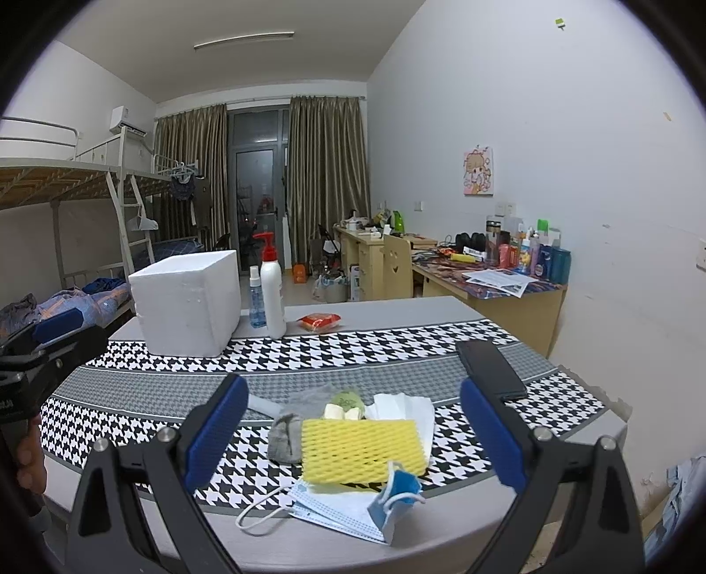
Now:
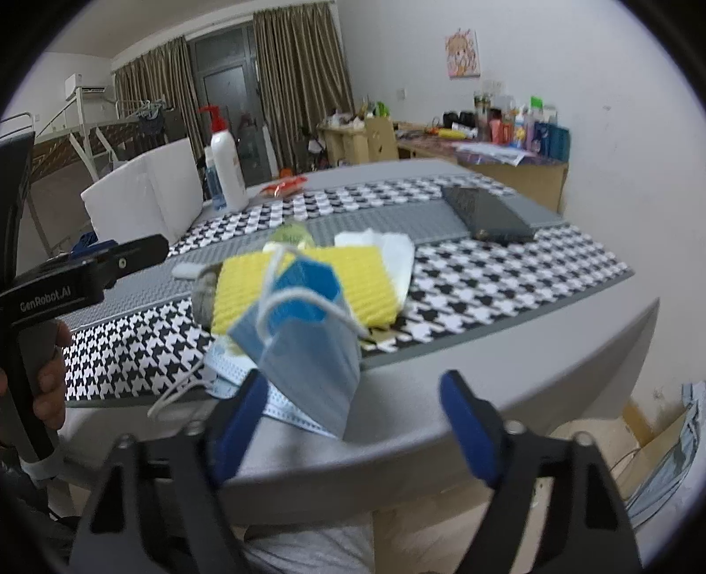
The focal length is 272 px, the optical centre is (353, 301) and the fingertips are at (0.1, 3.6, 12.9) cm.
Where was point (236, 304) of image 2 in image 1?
[323, 464]
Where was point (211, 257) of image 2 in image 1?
[262, 388]
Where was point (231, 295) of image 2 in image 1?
[317, 455]
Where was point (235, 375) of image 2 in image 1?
[316, 506]
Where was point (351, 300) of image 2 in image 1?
[399, 463]
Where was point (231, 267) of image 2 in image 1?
[311, 430]
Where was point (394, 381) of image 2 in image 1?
[421, 512]
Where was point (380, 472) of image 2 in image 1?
[410, 562]
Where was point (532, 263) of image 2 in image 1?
[522, 418]
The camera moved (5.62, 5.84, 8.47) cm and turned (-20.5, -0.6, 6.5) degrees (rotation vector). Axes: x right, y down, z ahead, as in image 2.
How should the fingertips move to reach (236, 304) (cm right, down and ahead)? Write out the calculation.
Match in image 1: (323, 464)
Lens distortion: significant, but it mostly cancels in the depth
Without the rotation = (323, 464) rotated by (20.5, 0.6, -6.5) degrees = (341, 353)
Disparity in x = 341 - 236 = 105 px
Pixels from centre = 341 - 353 = -12 px
Depth = (focal length * move right - pixels from centre * move ahead) / disparity = (272 * 5.62 - (-12) * 8.47) / 105 = (1528.64 - (-101.64)) / 105 = 1630.28 / 105 = 15.5 cm
Right of the camera: about -7.1 cm
Down from the camera: about 0.2 cm
Offset = (right, down, depth) - fingertips = (-7.1, 0.2, 15.5) - (0.1, 3.6, 12.9) = (-7.2, -3.4, 2.6) cm
Is that point where the fingertips would close? no
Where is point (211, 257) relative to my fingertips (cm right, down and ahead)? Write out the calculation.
Match in image 1: (262, 388)
Lens distortion: too large to triangulate
Estimated depth: about 30.3 cm
Right of the camera: about -17.7 cm
Down from the camera: about -5.5 cm
Offset = (right, down, depth) - fingertips = (-17.7, -5.5, 30.3) - (0.1, 3.6, 12.9) = (-17.8, -9.1, 17.4) cm
Is that point where the fingertips would close? no
